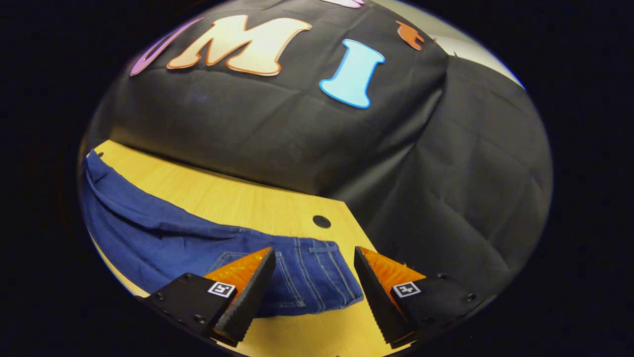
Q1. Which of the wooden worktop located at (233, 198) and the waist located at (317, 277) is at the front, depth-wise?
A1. The waist.

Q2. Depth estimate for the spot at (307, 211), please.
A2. Approx. 0.446 m.

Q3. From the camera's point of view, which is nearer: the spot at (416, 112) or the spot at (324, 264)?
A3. The spot at (324, 264).

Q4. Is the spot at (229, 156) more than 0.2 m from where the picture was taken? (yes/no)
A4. Yes.

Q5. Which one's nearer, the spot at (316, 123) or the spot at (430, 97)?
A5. The spot at (316, 123).

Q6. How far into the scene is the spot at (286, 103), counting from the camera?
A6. Approx. 0.352 m.

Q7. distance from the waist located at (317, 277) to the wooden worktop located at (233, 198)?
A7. Approx. 0.279 m.

